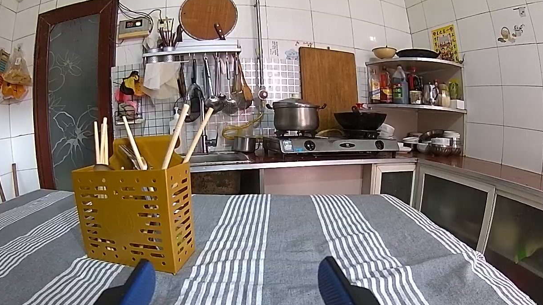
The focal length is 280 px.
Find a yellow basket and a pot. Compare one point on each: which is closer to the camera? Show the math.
Yellow basket: at (135, 214), depth ≈ 31.8 cm
Pot: at (295, 114), depth ≈ 133.0 cm
Comparison: 31.8 < 133.0
Answer: yellow basket
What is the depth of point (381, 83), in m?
1.668
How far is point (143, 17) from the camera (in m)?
1.422
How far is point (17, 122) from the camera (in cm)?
147.2
